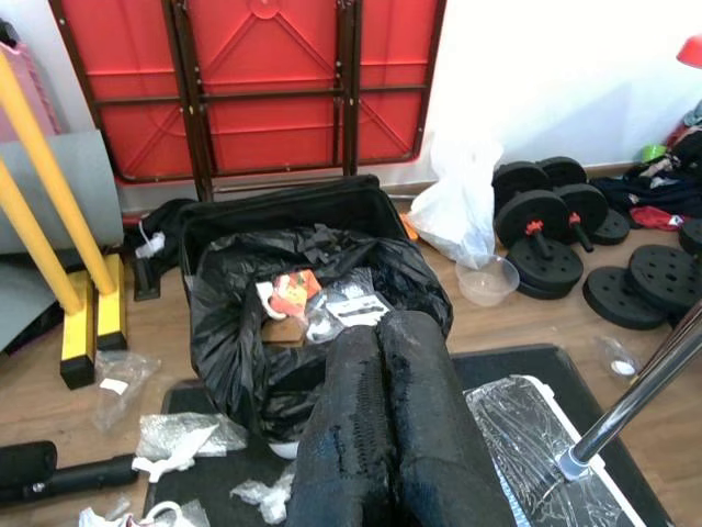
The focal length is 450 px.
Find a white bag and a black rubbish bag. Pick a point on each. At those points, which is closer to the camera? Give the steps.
White bag: pixel (450, 214), depth ~ 125.5 cm
Black rubbish bag: pixel (264, 384), depth ~ 76.7 cm
Compare the depths: 76.7 < 125.5
Closer: black rubbish bag
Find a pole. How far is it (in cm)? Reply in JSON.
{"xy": [15, 104], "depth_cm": 75.4}
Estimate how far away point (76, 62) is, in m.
0.930
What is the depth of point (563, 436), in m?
0.513
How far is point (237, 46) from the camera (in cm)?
99.5
